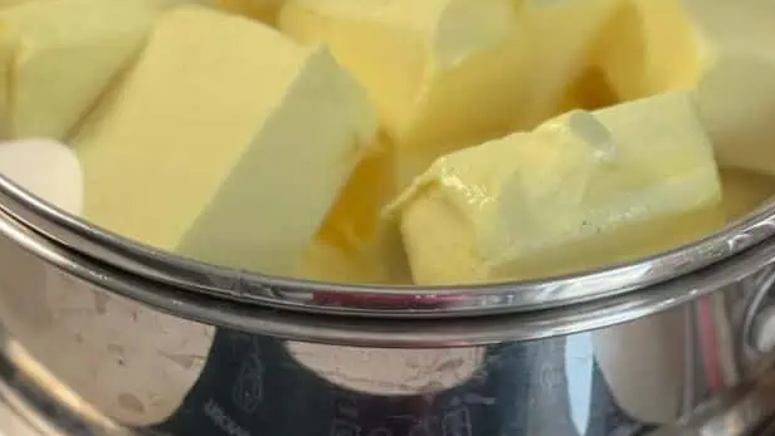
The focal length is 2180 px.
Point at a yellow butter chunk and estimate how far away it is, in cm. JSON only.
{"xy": [458, 34], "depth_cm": 37.8}
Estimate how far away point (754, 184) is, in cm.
39.1
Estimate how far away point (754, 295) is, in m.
0.367
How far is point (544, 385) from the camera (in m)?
0.359
